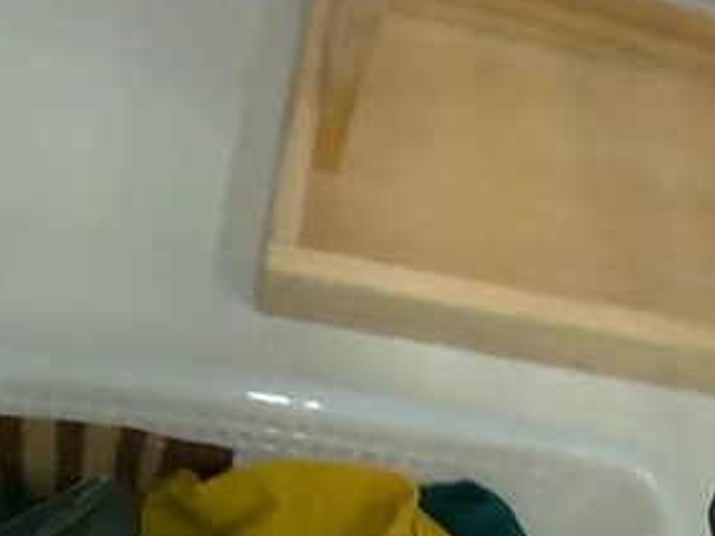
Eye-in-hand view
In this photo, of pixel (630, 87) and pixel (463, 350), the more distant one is pixel (630, 87).
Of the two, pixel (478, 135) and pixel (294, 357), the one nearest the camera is pixel (294, 357).
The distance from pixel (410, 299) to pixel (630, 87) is 24.7 cm.
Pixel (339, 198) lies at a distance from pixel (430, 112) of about 8.5 cm.
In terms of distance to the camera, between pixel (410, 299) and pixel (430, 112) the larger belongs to pixel (430, 112).
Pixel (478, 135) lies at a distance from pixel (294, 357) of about 18.4 cm.
